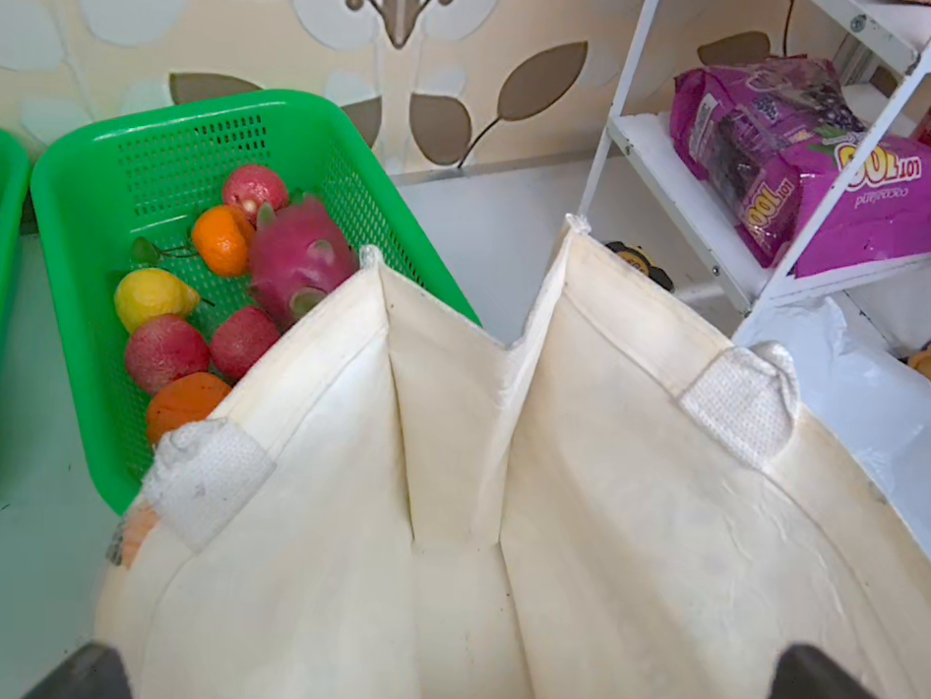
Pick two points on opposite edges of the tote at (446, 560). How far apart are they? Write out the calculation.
True span ~ 26.4 cm
Edges: (113, 562), (926, 558)
Span in the image = sqrt((926 - 113)**2 + (562 - 558)**2) = 813 px
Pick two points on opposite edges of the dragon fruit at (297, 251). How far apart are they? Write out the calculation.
True span ~ 8.2 cm
Edges: (251, 289), (334, 222)
Span in the image = sqrt((334 - 251)**2 + (289 - 222)**2) = 107 px
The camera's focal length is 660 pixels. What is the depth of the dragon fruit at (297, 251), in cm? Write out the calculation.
Depth = focal length * true span / span in the image = 660 * 8.2 / 107 = 50.6 cm
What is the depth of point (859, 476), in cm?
23.4
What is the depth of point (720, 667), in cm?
30.1
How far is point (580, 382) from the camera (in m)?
0.31
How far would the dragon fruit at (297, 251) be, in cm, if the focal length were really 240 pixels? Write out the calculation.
Depth = focal length * true span / span in the image = 240 * 8.2 / 107 = 18.4 cm
